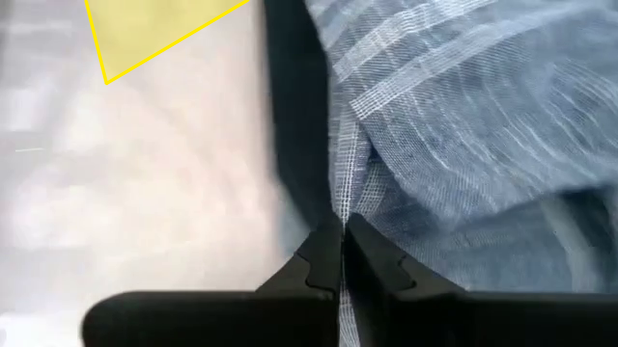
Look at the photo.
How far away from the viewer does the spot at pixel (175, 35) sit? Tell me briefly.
About 30.0 cm from the camera.
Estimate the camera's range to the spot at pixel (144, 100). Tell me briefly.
Depth: 27.9 cm.
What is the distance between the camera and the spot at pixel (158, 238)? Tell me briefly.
About 24.6 cm.
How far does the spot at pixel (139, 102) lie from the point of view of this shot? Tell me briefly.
It's 27.9 cm away.
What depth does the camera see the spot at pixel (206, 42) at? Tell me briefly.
I'd estimate 29.7 cm.
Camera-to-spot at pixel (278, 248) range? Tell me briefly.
I'd estimate 24.4 cm.
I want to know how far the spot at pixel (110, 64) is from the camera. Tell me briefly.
It's 29.0 cm away.
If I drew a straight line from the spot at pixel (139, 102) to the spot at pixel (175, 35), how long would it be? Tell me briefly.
About 7.7 cm.
